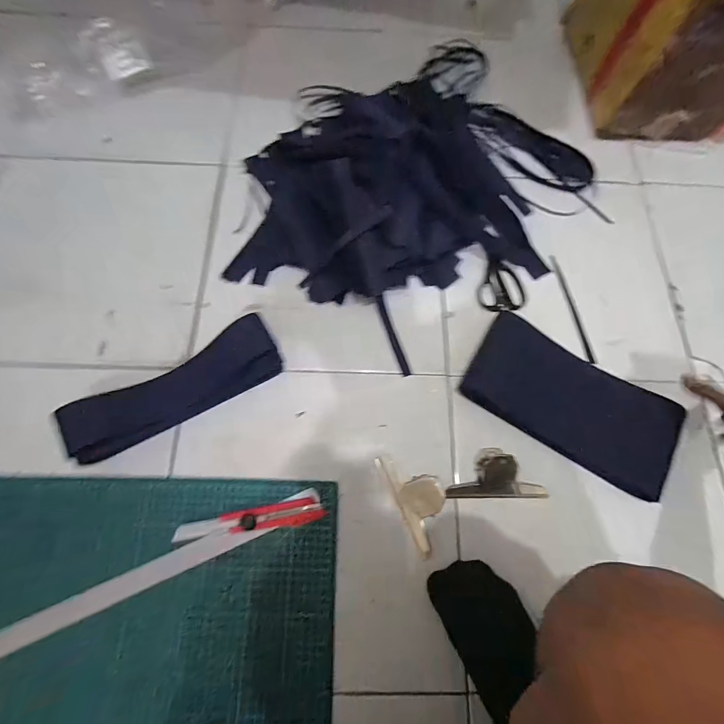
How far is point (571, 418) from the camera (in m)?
0.513
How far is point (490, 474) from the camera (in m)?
0.473
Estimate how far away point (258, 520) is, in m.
0.463
